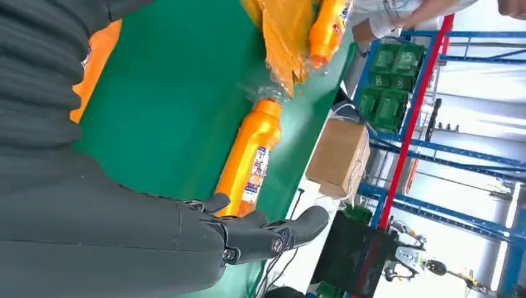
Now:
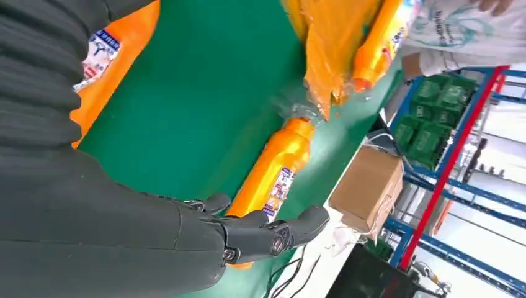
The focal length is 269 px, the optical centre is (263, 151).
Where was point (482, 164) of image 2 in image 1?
[440, 123]
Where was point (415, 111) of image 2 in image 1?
[374, 81]
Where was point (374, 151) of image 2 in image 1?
[340, 122]
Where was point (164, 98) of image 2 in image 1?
[137, 96]
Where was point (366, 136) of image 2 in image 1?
[331, 110]
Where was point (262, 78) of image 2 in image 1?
[227, 66]
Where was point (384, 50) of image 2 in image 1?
[334, 26]
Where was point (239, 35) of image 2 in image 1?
[198, 27]
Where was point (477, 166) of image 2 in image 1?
[435, 124]
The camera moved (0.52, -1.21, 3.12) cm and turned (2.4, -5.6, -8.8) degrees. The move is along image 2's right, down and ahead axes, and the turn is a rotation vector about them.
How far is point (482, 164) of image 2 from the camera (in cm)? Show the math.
In image 1: (440, 123)
Lens distortion: small
With the camera's turn undone = (440, 123) rotated by (-2.4, 5.6, 8.8) degrees = (482, 164)
Parallax in x = 482 − 482 = 0 px, too small to triangulate
Depth ≈ 432.2 cm
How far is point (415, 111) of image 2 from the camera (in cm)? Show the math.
In image 1: (374, 81)
Lens distortion: small
With the camera's turn undone = (374, 81) rotated by (-2.4, 5.6, 8.8) degrees = (414, 110)
Parallax in x = 414 − 415 = -1 px, too small to triangulate
Depth ≈ 244.7 cm
